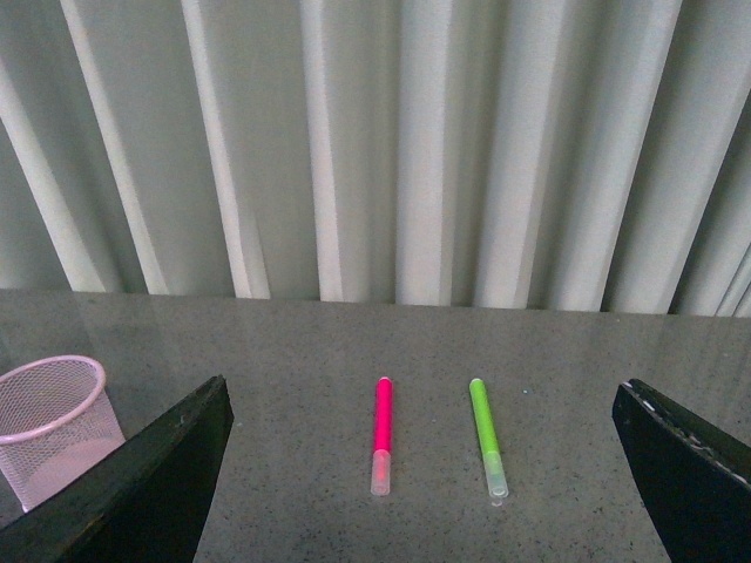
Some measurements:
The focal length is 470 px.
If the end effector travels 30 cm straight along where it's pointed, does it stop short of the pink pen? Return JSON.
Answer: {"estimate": false}
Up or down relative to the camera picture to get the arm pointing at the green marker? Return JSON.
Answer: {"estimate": "down"}
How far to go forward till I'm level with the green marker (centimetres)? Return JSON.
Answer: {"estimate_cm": 22.5}
